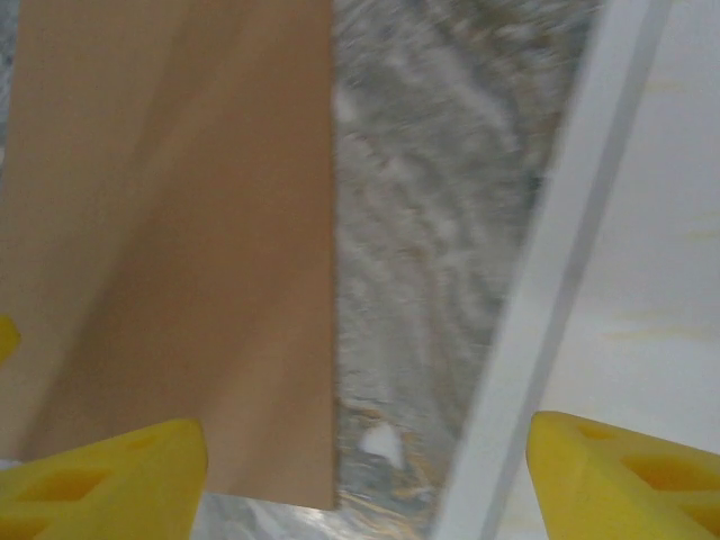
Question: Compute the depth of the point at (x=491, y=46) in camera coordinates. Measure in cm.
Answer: 21.0 cm

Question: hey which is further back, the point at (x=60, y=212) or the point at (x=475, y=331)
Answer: the point at (x=60, y=212)

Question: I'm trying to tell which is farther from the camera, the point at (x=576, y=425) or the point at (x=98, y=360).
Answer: the point at (x=98, y=360)

